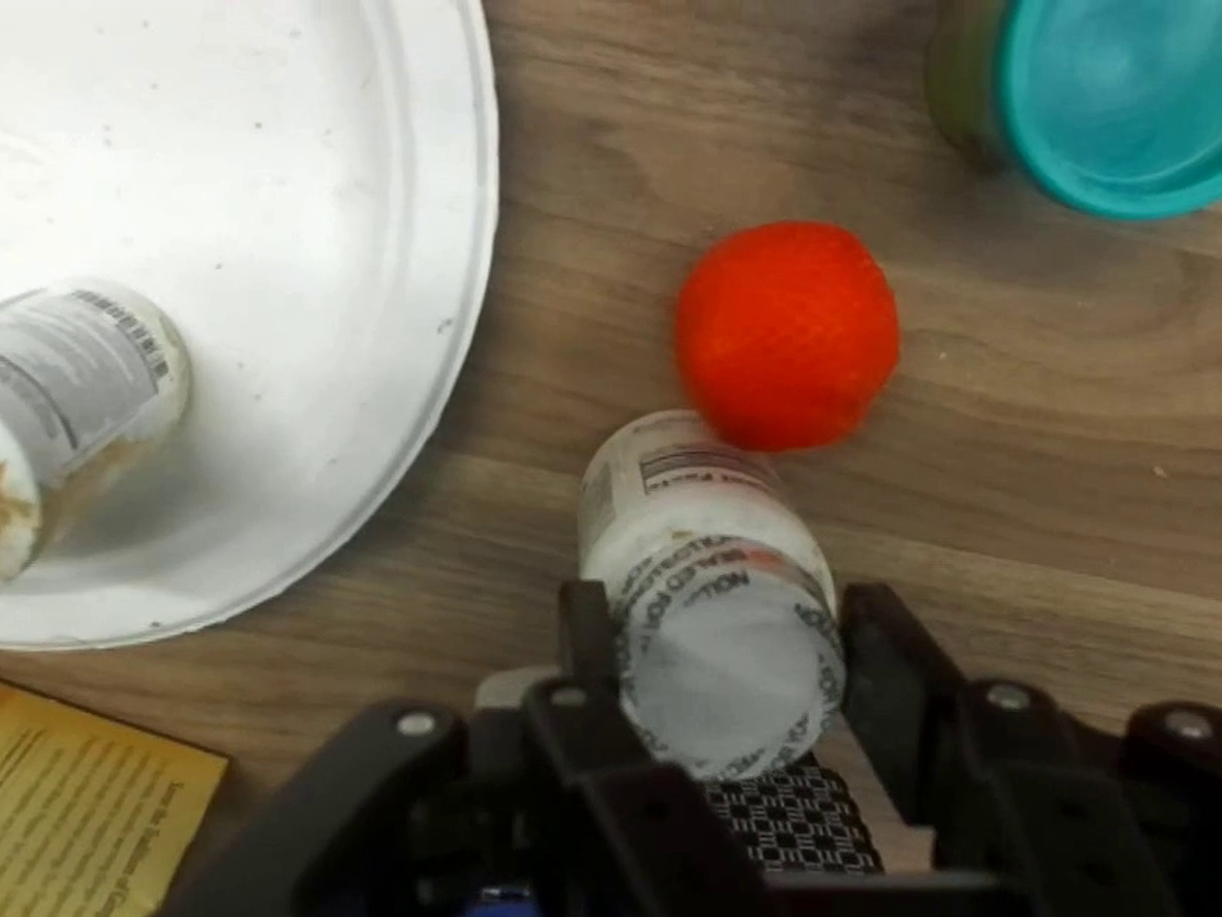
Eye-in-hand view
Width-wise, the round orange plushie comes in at 4.2 centimeters.
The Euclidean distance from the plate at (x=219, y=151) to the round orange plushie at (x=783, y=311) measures 12.1 centimeters.
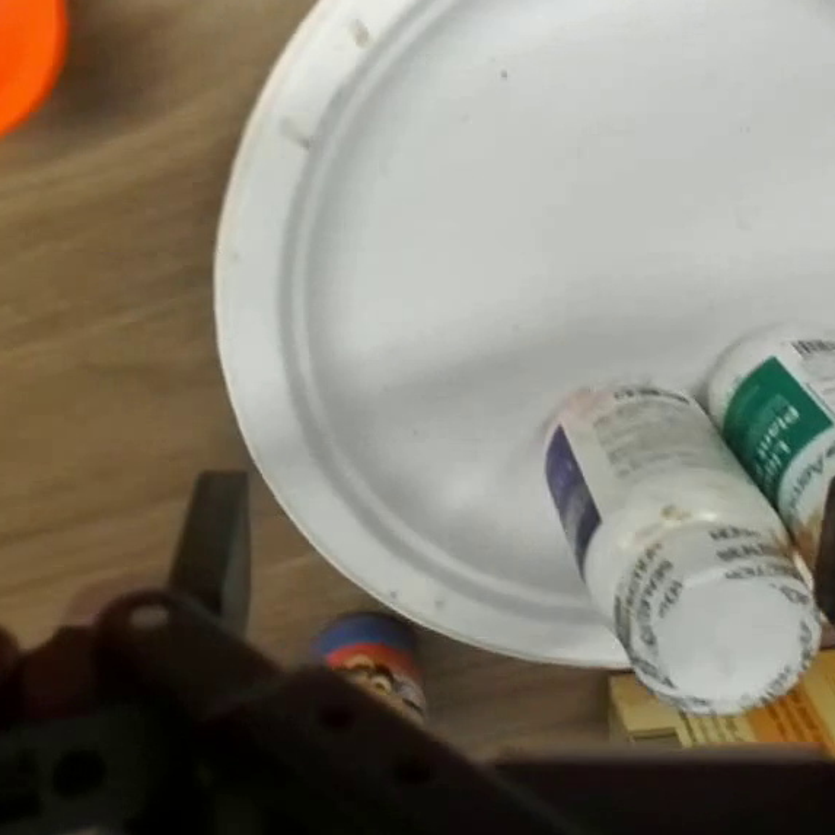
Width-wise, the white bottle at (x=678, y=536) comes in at 4.4 centimeters.
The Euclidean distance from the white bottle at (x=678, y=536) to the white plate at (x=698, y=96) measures 10.6 centimeters.
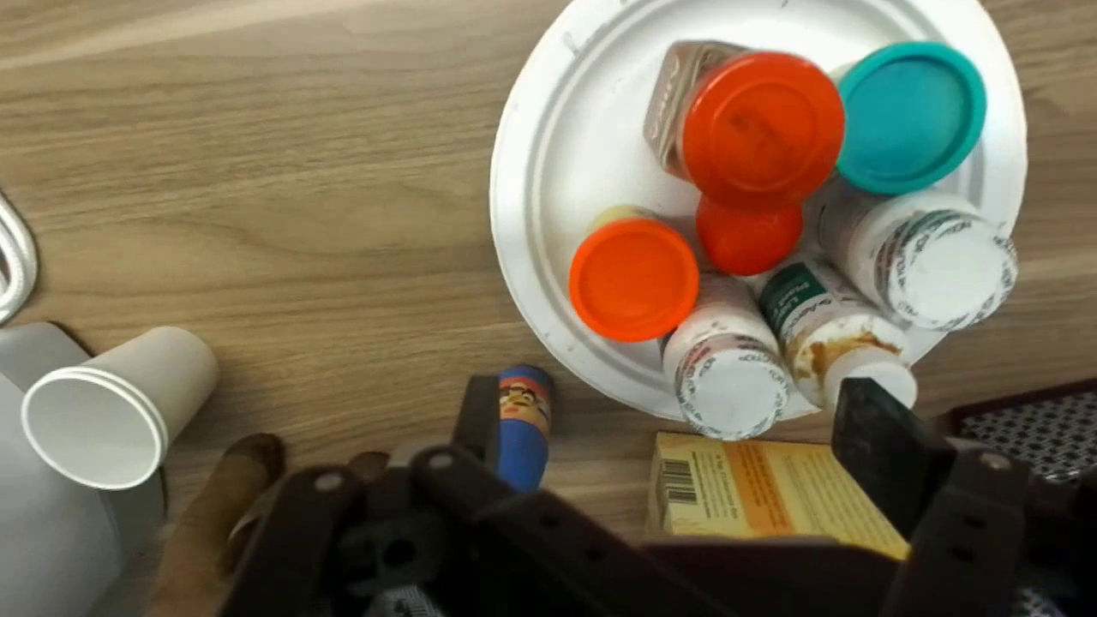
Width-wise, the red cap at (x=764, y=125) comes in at 4.3 centimeters.
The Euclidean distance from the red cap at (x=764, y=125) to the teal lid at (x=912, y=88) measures 8.1 centimeters.
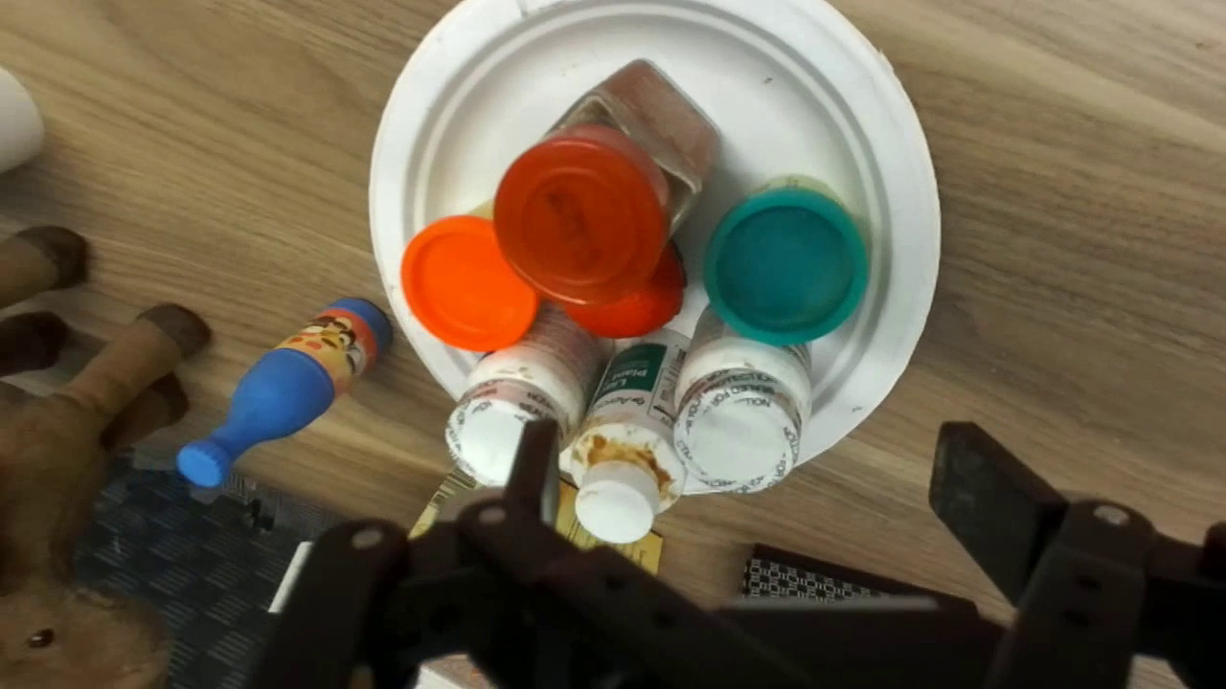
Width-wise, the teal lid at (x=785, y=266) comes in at 4.9 centimeters.
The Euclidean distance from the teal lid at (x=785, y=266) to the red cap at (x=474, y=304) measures 10.9 centimeters.
